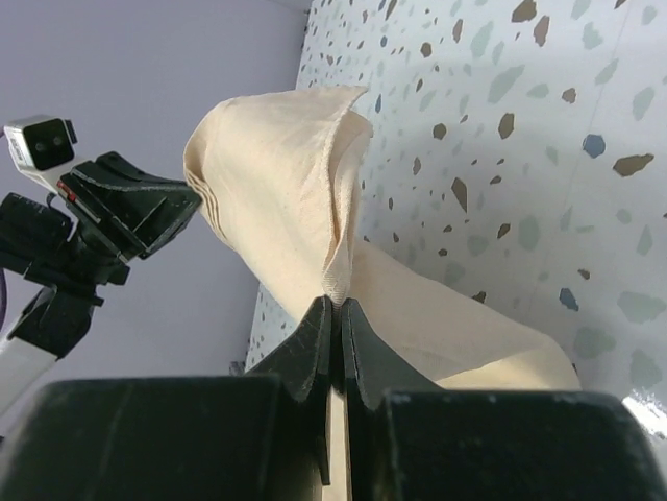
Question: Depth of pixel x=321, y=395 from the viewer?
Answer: Its depth is about 2.8 in.

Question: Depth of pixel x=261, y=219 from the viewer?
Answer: Its depth is about 8.9 in.

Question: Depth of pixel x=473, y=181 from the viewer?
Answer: Its depth is about 12.6 in.

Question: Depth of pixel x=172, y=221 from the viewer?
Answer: Its depth is about 14.6 in.

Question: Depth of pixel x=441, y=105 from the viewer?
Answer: Its depth is about 14.3 in.

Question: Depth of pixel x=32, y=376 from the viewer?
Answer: Its depth is about 17.3 in.

